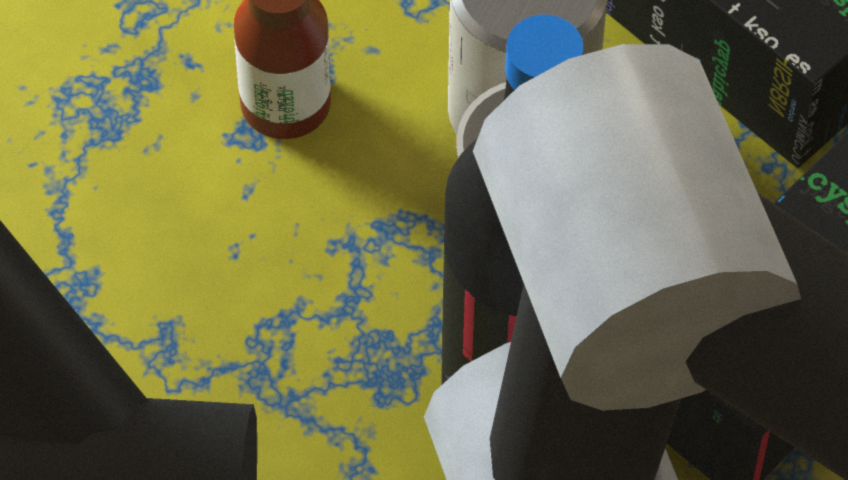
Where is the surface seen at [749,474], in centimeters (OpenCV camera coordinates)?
(14.9, 10.7, 146.3)

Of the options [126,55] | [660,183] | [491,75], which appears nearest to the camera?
[660,183]

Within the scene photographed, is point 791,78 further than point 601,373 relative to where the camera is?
Yes

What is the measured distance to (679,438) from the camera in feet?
4.870

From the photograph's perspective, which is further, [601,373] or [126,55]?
[126,55]

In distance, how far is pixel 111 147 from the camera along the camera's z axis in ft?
5.188

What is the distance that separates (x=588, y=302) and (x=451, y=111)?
52.7cm

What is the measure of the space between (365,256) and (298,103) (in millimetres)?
82

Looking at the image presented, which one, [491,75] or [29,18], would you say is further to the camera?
[29,18]

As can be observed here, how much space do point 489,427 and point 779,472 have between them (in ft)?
0.952

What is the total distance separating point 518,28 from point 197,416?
27.9cm

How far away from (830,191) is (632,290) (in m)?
0.455

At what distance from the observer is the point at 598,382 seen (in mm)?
1086

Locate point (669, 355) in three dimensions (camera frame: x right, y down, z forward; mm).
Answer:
(83, 39, 1085)

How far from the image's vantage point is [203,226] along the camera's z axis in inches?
61.36

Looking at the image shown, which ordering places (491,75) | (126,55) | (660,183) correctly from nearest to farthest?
(660,183), (491,75), (126,55)

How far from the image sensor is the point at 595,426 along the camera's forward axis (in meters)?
1.156

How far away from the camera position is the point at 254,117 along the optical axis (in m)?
1.577

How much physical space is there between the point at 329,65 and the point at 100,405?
0.551 m

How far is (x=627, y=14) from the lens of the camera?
63.24 inches

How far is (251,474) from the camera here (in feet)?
3.502

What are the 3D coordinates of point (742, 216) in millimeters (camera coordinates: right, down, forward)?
(106, -8, 1065)

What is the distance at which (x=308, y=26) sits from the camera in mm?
1521
